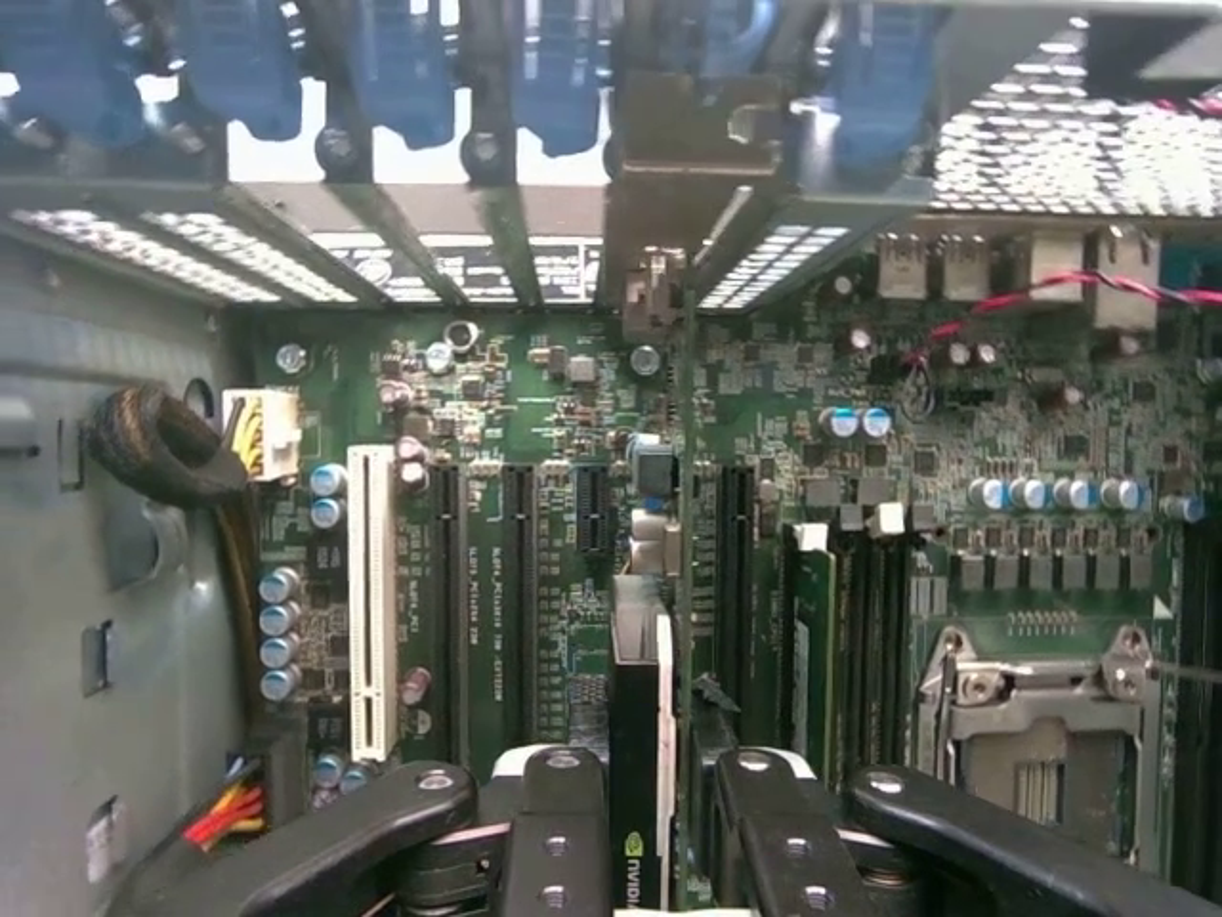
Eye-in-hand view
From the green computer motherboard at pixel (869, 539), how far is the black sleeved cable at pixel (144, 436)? Roughly 7.2 inches.
